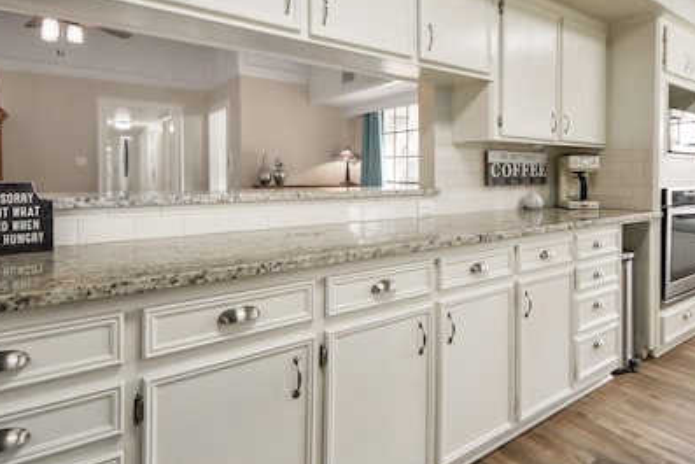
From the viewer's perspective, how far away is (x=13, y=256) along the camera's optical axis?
4.71ft

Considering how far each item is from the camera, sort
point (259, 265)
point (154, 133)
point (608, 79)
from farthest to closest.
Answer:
point (154, 133) > point (608, 79) > point (259, 265)

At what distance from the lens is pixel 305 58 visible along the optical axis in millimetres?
1983

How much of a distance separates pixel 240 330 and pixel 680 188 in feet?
9.40

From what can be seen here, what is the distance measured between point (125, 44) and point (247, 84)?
1.44m

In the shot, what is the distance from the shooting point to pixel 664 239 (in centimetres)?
260

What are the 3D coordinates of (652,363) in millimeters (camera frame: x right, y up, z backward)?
(1881, -809, -2635)

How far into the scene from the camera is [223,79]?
21.0ft

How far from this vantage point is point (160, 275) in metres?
1.12

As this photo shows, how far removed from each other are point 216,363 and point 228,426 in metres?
0.17

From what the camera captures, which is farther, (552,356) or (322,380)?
(552,356)

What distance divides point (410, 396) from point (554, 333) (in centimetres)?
88

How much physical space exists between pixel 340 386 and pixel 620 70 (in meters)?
2.65

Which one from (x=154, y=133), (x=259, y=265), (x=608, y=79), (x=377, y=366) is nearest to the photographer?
(x=259, y=265)

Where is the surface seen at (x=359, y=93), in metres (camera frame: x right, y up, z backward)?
(0.19, 1.76, -5.69)

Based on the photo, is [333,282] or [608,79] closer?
[333,282]

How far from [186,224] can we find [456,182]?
1.40 meters

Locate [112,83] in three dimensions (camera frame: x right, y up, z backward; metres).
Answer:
(-2.74, 1.83, -5.90)

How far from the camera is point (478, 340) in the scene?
1777mm

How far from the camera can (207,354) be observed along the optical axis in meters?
1.23

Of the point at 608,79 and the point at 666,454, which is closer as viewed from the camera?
the point at 666,454

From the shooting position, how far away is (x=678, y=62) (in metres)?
2.58

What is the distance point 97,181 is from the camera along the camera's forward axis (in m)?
6.03
